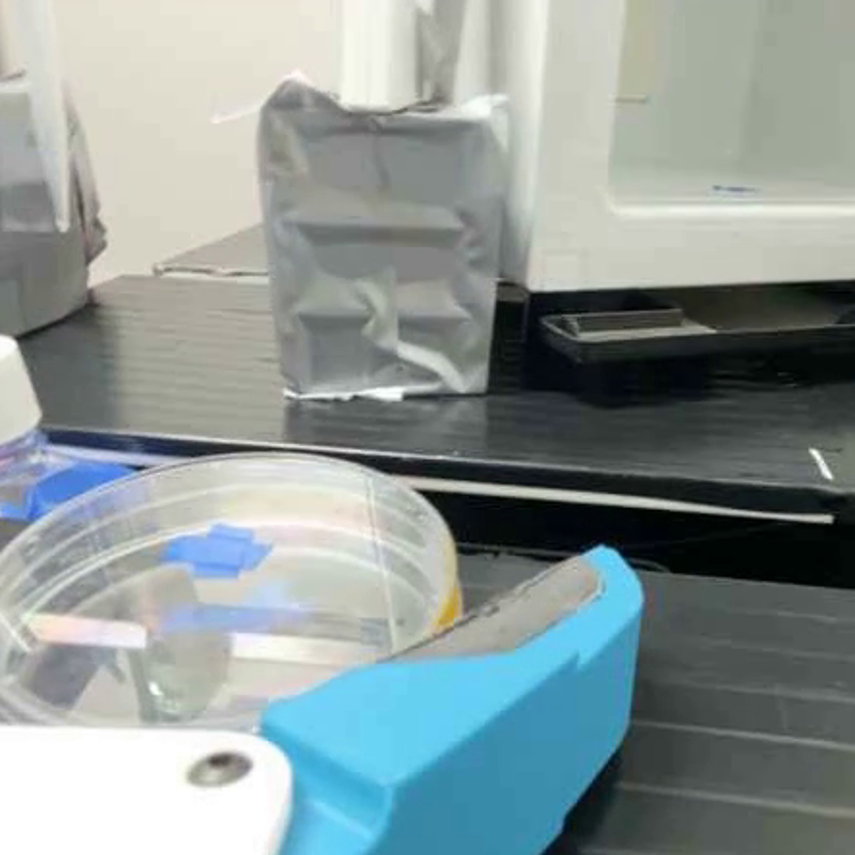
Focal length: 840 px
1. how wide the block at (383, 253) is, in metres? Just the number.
0.093
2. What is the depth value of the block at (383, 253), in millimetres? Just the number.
338
